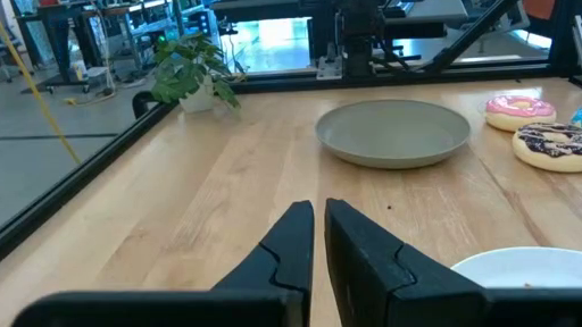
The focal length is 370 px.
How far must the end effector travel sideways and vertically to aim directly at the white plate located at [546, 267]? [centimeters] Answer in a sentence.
The end effector points straight at the white plate located at [546, 267] after shifting 17.7cm to the right and 11.4cm down.
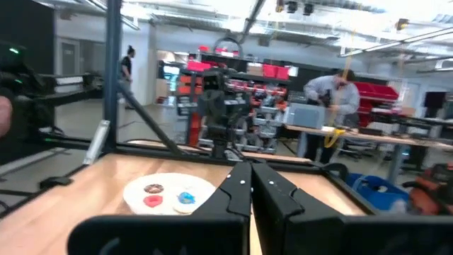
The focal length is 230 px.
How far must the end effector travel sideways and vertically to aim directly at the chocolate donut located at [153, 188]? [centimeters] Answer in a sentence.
The end effector points straight at the chocolate donut located at [153, 188] after shifting 17.2cm to the left and 24.4cm down.
